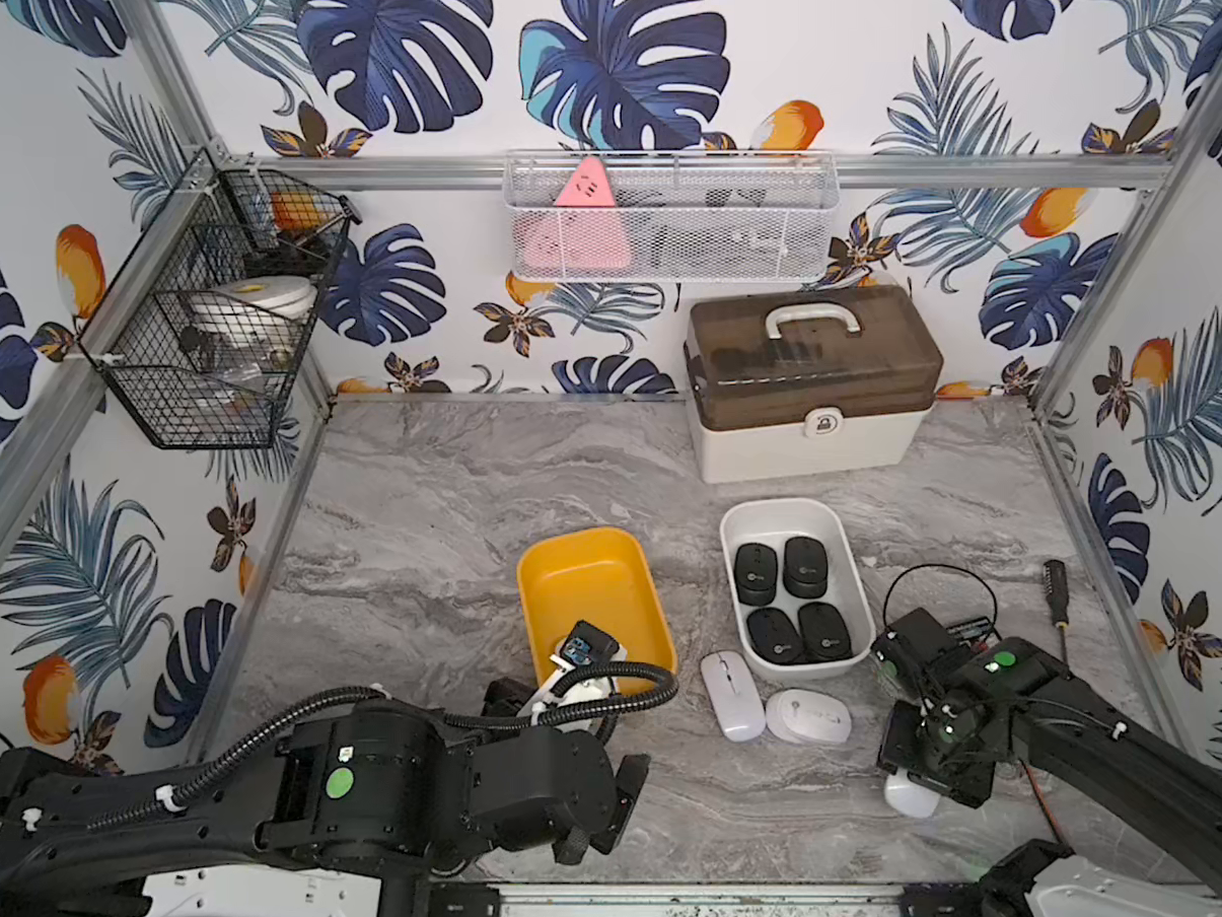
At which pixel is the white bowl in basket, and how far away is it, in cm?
(254, 305), 81.0 cm
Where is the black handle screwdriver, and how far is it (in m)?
(1057, 570), 1.004 m
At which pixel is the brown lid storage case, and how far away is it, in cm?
(810, 380), 95.8 cm
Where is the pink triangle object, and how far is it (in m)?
(578, 229), 0.891 m
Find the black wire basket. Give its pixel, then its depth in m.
(207, 328), 0.820 m
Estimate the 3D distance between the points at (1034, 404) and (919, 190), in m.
0.467
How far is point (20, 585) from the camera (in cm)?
66.7
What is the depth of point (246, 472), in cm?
106.0
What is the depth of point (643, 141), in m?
0.941
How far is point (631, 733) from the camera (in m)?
0.894
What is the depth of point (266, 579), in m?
1.071
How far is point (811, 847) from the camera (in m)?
0.815
